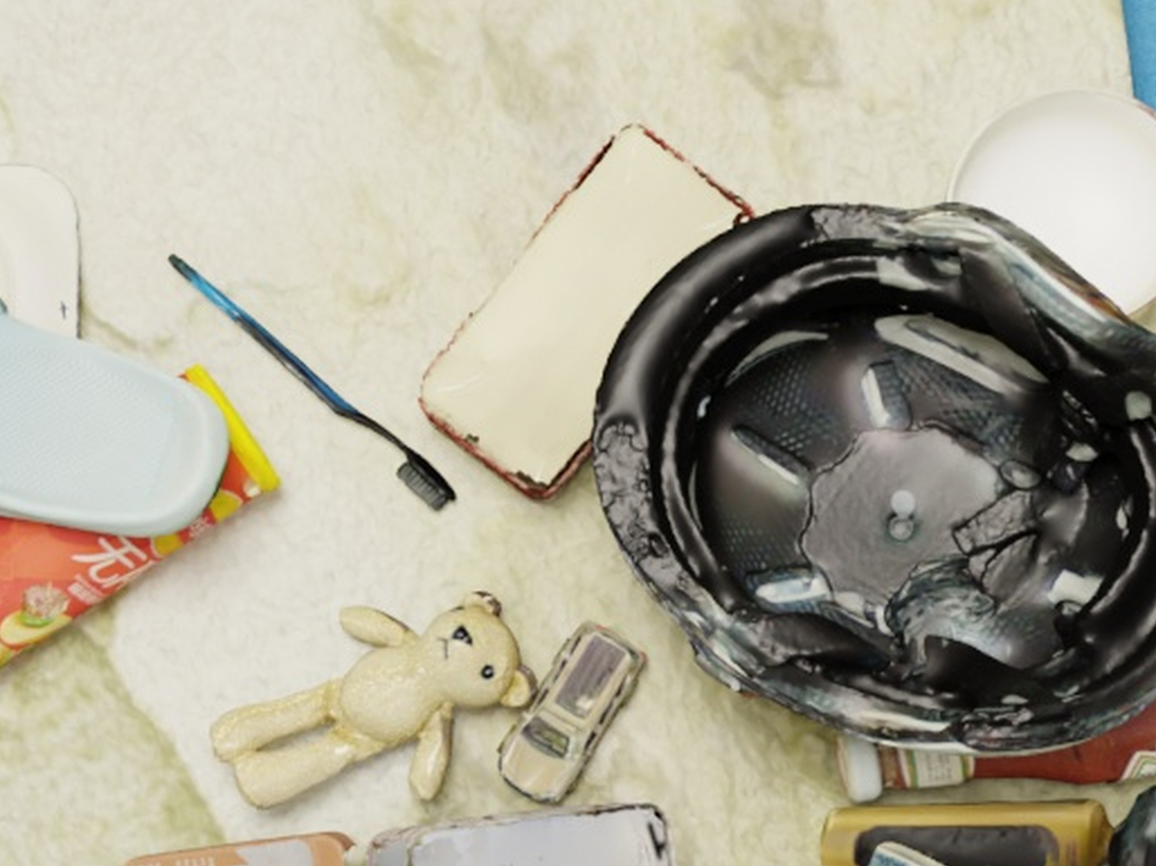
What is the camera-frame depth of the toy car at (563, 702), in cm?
99.4
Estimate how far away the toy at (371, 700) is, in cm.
98.8
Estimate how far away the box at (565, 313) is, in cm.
97.4
